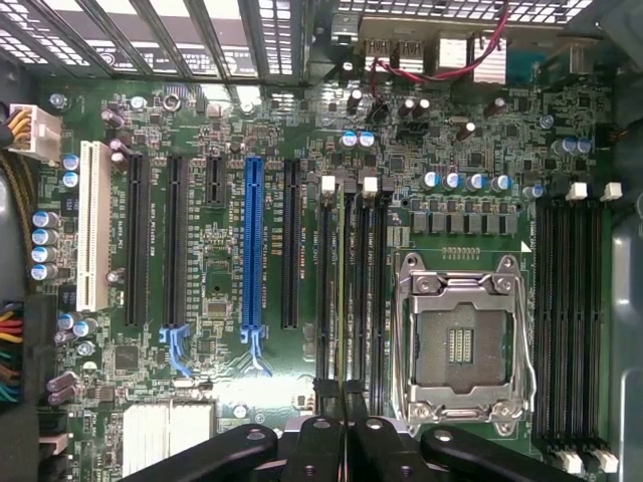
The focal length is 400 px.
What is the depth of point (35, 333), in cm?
19.2
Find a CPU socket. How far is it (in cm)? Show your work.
Location: (463, 369)
Edge pixels: (462, 421), (466, 271)
Apparent size = sqrt((466 - 462)^2 + (421 - 271)^2) = 150 px
True size ≈ 8.4 cm
Distance = focal length * true size / apparent size = 400 * 8.4 / 150 = 22.4 cm
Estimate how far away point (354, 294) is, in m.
0.220
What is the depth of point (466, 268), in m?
0.225
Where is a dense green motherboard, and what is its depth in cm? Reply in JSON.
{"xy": [288, 126], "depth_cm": 22.0}
